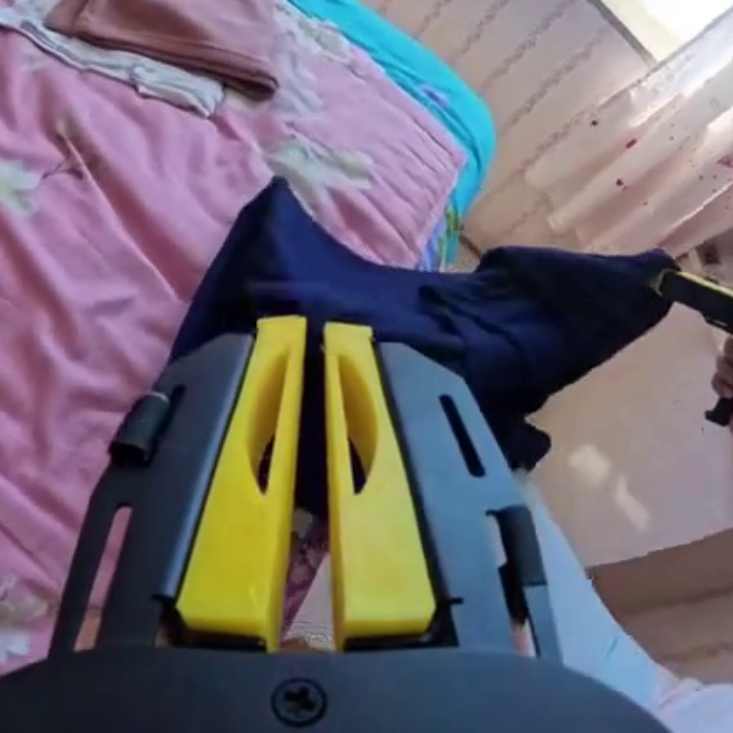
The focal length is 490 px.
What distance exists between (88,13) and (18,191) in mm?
246

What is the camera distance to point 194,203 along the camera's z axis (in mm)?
358

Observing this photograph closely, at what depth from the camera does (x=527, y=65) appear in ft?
3.907

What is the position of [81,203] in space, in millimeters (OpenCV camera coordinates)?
(-201, -113, 296)

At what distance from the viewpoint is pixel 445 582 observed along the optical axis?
69 mm

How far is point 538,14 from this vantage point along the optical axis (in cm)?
107.8

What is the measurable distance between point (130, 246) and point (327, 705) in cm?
33.1

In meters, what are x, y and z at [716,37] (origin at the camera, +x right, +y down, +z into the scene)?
(0.902, -0.777, 0.873)

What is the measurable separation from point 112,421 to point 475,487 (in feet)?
0.817

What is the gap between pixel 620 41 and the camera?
104.6 cm

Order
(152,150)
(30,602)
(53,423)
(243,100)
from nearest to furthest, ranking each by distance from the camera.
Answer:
(30,602) < (53,423) < (152,150) < (243,100)

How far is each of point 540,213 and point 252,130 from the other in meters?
1.300

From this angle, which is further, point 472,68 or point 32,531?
point 472,68

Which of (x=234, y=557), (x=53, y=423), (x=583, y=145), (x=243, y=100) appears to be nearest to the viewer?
(x=234, y=557)

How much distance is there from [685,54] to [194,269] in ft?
4.364

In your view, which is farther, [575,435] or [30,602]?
[575,435]

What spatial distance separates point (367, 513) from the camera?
0.255ft

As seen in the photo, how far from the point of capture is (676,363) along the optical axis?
111.0 centimetres

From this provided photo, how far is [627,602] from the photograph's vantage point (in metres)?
1.013

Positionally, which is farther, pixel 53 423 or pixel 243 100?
pixel 243 100

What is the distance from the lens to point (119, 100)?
35.8 cm

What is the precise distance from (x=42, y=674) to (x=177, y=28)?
21.48 inches

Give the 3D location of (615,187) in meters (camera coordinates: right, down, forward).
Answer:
(0.702, -0.477, 1.218)
